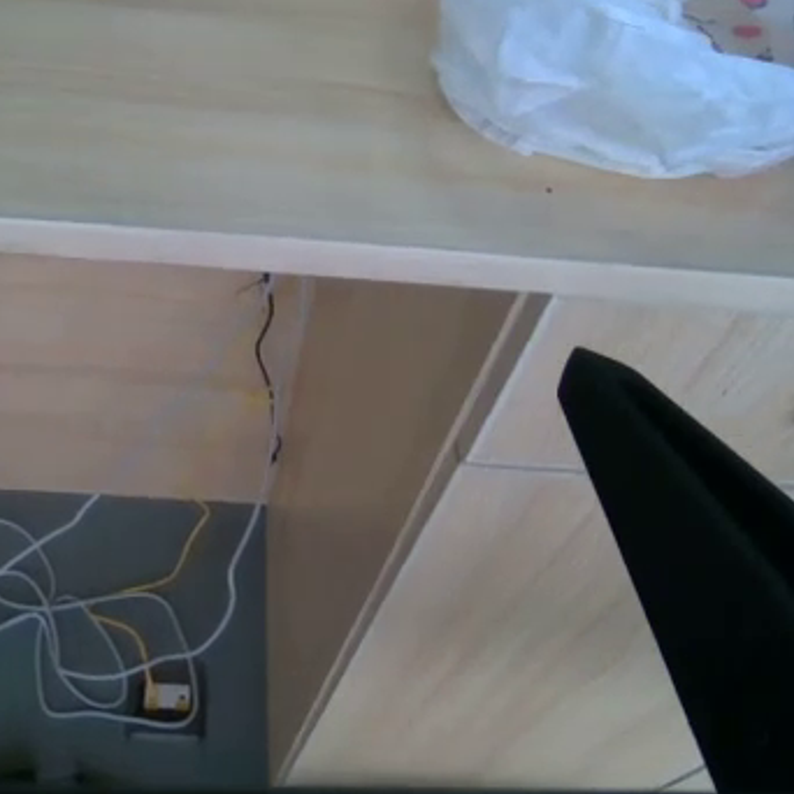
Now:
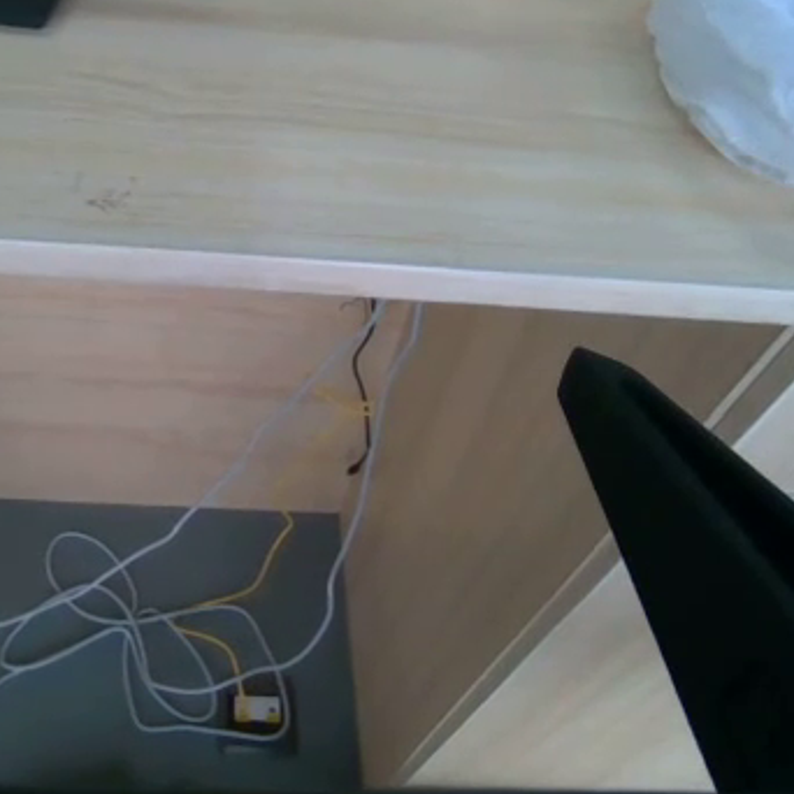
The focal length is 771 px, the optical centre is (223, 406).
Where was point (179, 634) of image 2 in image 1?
[94, 621]
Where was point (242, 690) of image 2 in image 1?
[150, 677]
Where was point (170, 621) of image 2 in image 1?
[86, 607]
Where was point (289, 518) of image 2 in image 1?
[205, 508]
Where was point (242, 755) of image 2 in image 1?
[149, 742]
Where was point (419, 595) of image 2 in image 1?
[304, 581]
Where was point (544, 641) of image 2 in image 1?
[375, 622]
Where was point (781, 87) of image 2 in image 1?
[482, 47]
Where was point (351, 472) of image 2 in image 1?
[272, 462]
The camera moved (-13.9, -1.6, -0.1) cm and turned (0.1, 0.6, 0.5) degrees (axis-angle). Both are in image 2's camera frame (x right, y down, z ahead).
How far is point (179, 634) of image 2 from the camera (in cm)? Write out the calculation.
Same point in image 1: (94, 621)
Lens distortion: small
With the camera's turn undone = (94, 621) rotated by (-0.1, -0.6, -0.5) degrees = (88, 624)
Parallax in x = 88 − 179 = -91 px
Pixels from centre = 88 − 223 = -135 px
Depth = (focal length × move right − pixels from centre × move ahead) ÷ parallax = (771 × (-13.9) − (-135) × (-0.1)) ÷ (-91) = (-10716.9 − 13.5) ÷ (-91) = -10730.4 ÷ (-91) = 117.9 cm
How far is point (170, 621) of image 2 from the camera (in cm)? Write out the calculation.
Same point in image 1: (86, 607)
Lens distortion: small
With the camera's turn undone = (86, 607) rotated by (-0.1, -0.6, -0.5) degrees = (79, 610)
Parallax in x = 79 − 170 = -91 px
Pixels from centre = 79 − 223 = -144 px
Depth = (focal length × move right − pixels from centre × move ahead) ÷ parallax = (771 × (-13.9) − (-144) × (-0.1)) ÷ (-91) = (-10716.9 − 14.4) ÷ (-91) = -10731.3 ÷ (-91) = 117.9 cm
